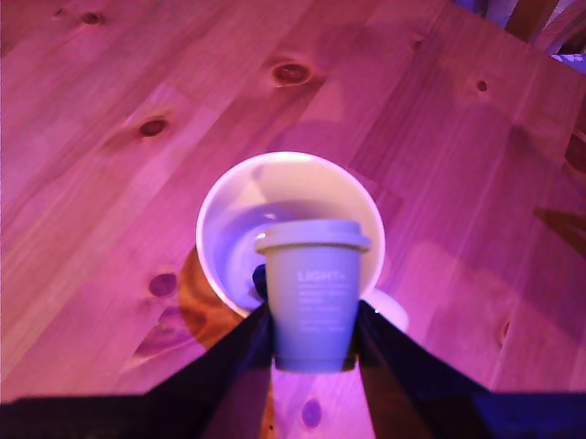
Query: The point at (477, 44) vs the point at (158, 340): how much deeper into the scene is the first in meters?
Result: The point at (477, 44) is farther from the camera than the point at (158, 340) by 0.13 m.
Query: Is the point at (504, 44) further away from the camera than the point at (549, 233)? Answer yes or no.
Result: yes
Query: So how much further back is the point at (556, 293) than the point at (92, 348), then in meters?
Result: The point at (556, 293) is farther from the camera than the point at (92, 348) by 0.06 m.
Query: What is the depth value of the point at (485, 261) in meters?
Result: The distance between the camera and the point at (485, 261) comes out to 0.28 m.
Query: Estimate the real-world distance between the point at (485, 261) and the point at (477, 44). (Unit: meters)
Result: In the real scene, the point at (485, 261) and the point at (477, 44) are separated by 0.20 m, point to point.
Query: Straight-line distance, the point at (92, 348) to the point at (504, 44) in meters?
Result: Measured point to point, the point at (92, 348) and the point at (504, 44) are 0.39 m apart.
